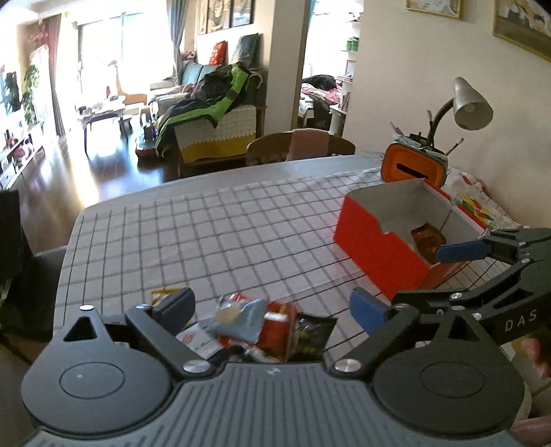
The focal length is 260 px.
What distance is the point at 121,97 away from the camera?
3.069 metres

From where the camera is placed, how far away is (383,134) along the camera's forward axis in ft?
3.902

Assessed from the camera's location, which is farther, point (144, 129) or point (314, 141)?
point (144, 129)

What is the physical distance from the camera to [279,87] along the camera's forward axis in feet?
6.837

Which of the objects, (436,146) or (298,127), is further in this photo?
(298,127)

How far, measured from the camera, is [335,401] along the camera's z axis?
0.046 m

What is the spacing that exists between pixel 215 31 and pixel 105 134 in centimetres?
213.0

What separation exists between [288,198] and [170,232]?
0.288 m

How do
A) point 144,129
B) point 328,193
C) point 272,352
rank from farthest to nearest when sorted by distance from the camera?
1. point 144,129
2. point 328,193
3. point 272,352

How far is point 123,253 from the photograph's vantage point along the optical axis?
0.438 m

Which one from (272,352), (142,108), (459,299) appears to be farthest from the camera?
(142,108)

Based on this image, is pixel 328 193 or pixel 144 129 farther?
pixel 144 129

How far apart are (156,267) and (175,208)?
0.181 metres

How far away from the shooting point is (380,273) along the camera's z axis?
41.6cm

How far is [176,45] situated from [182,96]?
2.195m

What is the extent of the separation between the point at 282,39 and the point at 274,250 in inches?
83.62

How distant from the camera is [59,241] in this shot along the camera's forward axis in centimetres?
147.9

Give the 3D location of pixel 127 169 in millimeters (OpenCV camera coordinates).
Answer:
(-1518, -620, 2338)

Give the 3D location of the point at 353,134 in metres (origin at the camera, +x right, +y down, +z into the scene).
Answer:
(0.465, -0.547, 1.368)

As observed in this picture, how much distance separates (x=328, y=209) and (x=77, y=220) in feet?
2.016

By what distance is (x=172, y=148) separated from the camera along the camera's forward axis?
6.355 feet

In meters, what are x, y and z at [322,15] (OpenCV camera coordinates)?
(0.931, -4.035, 3.548)

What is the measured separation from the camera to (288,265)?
45.8 cm
